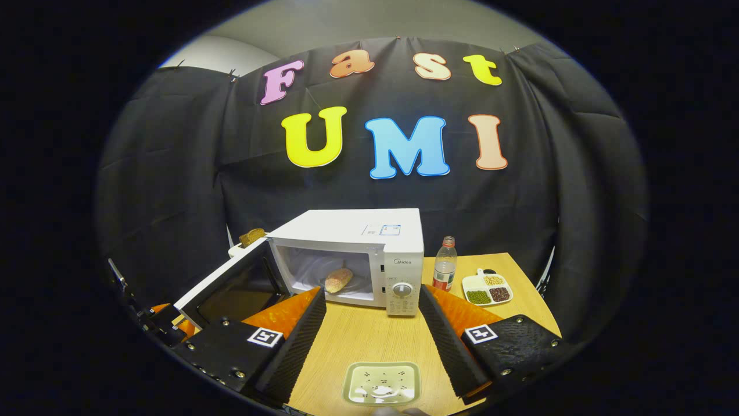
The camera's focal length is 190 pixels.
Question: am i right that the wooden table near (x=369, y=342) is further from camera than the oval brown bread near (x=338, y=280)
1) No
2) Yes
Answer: 1

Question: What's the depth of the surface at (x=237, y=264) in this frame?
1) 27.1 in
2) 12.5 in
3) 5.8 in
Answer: 2

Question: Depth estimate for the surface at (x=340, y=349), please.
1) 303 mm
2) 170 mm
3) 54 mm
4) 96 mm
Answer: 1

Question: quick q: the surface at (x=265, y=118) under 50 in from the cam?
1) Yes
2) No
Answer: 1

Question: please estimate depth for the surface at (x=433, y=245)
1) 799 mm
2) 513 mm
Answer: 1

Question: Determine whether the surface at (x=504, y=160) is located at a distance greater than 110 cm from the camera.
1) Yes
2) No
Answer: 2

